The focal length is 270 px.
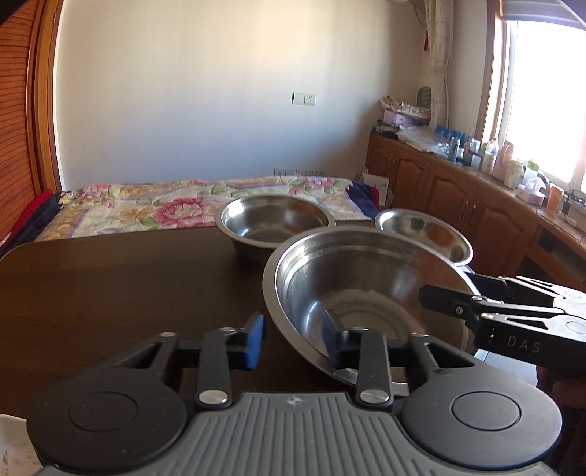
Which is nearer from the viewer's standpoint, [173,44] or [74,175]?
[173,44]

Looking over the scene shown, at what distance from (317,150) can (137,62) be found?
5.076ft

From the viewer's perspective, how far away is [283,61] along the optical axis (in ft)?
5.17

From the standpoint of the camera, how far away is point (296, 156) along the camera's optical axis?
2007 mm

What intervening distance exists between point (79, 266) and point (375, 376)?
328 mm

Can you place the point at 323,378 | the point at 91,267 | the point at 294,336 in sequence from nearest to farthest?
the point at 294,336, the point at 323,378, the point at 91,267

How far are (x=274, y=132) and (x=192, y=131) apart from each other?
60.2 cm

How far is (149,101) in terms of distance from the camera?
4.863 feet

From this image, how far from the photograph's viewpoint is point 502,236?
3.227 ft

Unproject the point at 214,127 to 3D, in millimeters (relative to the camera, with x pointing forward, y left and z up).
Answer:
(1727, 576, 898)

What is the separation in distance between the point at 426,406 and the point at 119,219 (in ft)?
3.53

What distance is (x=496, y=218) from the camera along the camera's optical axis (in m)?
1.01

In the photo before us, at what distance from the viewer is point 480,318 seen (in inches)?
4.84

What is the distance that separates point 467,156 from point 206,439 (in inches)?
71.02

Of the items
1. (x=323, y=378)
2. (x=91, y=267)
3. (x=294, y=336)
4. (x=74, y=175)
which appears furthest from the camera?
(x=74, y=175)

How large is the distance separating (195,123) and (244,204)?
5.673 ft

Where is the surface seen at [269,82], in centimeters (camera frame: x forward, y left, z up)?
(164.5, 18.4, 121.2)

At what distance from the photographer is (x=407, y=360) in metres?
0.09

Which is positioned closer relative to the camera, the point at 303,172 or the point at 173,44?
the point at 173,44

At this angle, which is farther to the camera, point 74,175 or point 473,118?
point 74,175

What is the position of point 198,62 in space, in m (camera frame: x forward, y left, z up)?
(1.435, 0.662, 1.311)

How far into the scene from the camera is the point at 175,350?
0.08 metres

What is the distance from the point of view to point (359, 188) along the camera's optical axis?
1.29m
